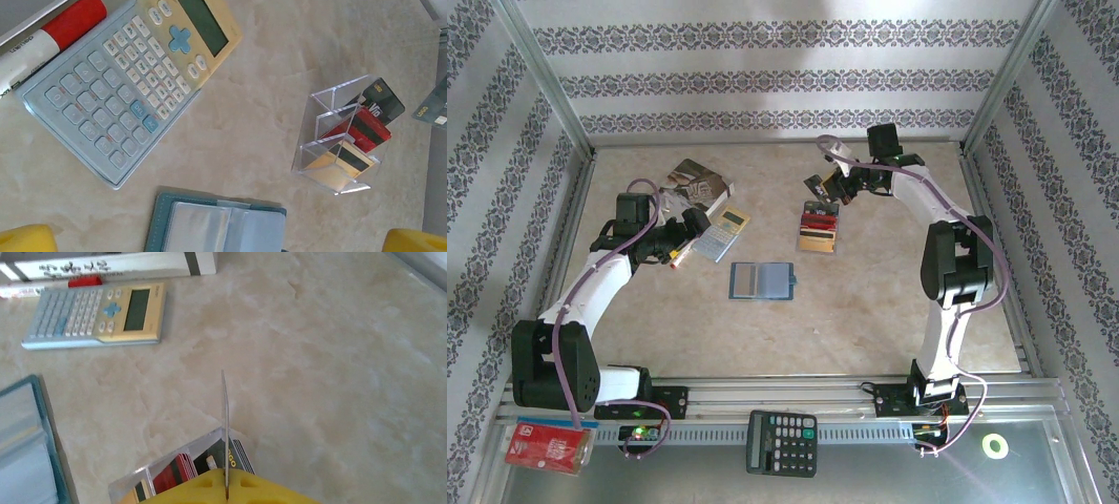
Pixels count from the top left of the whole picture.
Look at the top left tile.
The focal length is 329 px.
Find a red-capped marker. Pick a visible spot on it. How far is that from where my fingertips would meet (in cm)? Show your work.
Where the fingertips would meet: at (218, 243), depth: about 9.4 cm
Red-capped marker: at (30, 54), depth: about 17.0 cm
Forward = object depth - fingertip depth = 17.0 - 9.4 = 7.6 cm
Right of the fingertips: about -9.8 cm
Down from the fingertips: about -7.0 cm
Straight-line distance = sqrt(forward^2 + right^2 + down^2) = sqrt(7.6^2 + (-9.8)^2 + (-7.0)^2) = 14.2 cm
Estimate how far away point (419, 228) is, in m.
0.664
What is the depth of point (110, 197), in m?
0.217
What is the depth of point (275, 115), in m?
0.334
